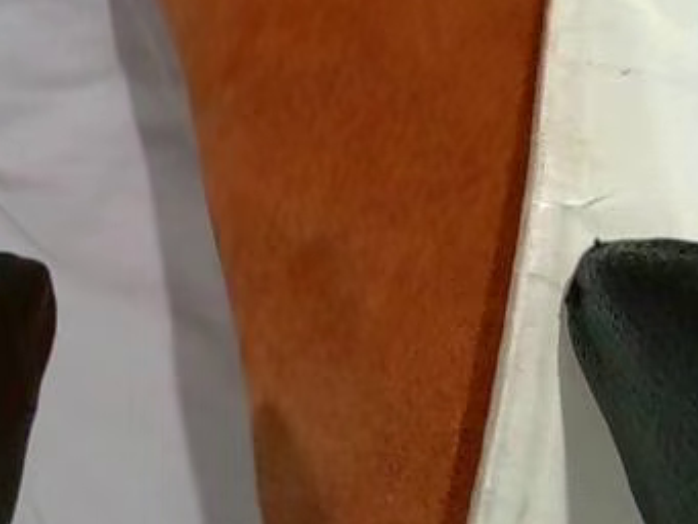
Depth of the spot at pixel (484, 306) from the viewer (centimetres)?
Its depth is about 12.3 cm.

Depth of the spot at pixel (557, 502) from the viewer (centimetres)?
Its depth is about 10.0 cm.

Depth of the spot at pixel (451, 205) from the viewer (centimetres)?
Its depth is about 13.4 cm.

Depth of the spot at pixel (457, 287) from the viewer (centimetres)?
Its depth is about 12.7 cm.

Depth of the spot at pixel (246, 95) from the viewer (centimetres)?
Its depth is about 17.8 cm.

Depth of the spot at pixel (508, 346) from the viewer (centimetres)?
Its depth is about 10.9 cm.

